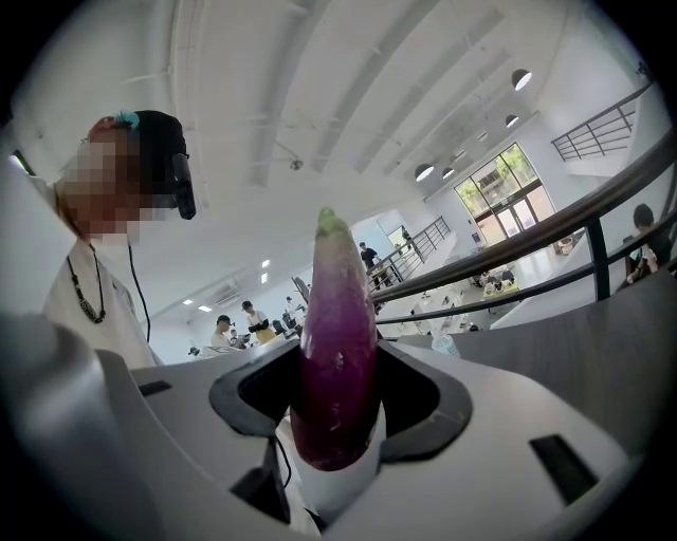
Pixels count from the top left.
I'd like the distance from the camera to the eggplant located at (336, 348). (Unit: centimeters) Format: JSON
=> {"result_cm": 8.5}
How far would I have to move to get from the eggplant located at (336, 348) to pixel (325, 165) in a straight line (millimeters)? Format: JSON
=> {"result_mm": 3992}
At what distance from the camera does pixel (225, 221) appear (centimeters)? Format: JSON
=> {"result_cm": 233.1}
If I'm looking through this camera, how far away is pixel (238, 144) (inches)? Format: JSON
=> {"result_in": 70.1}
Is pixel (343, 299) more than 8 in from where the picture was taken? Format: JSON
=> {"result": false}
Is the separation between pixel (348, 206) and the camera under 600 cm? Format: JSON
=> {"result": true}
